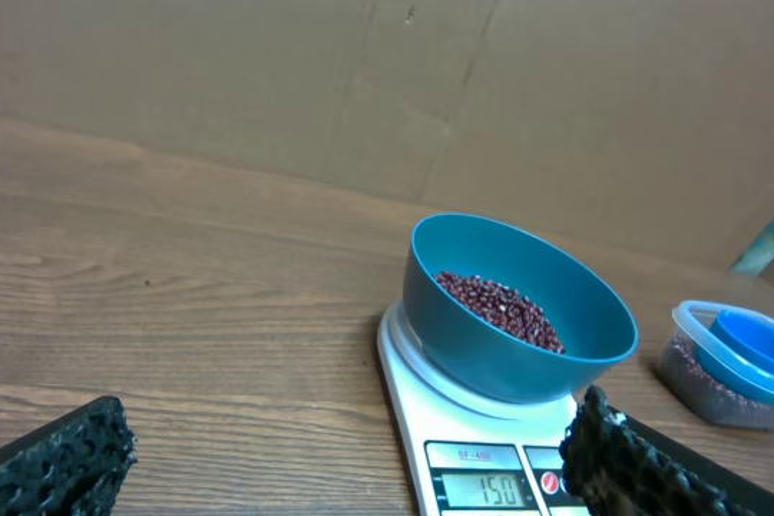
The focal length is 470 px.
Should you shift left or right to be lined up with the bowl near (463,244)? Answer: right
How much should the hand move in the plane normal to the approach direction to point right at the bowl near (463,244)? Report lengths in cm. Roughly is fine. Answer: To line the gripper up with the bowl near (463,244) in its own frame, it should move 9 cm to the right and 9 cm down.
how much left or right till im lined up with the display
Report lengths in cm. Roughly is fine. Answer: About 7 cm to the right.
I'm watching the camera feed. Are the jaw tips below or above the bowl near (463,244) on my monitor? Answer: In the image, the jaw tips are below the bowl near (463,244).
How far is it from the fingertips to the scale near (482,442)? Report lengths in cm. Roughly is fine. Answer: About 24 cm from the scale.
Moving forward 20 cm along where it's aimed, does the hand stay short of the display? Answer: No
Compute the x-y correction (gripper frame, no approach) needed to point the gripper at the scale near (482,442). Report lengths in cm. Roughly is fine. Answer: It's 8 cm to the right and 17 cm down in the gripper's frame.
